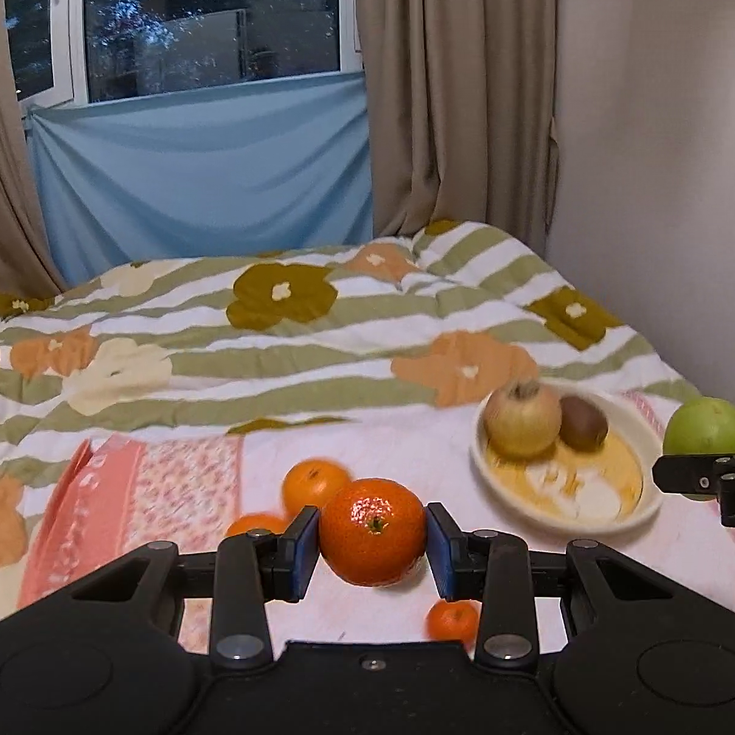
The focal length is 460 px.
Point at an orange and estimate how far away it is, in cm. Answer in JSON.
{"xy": [373, 524], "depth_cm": 13.2}
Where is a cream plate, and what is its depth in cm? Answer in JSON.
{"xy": [596, 505], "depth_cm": 36.4}
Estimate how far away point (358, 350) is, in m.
0.879
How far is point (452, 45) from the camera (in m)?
0.958
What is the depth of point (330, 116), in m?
1.242
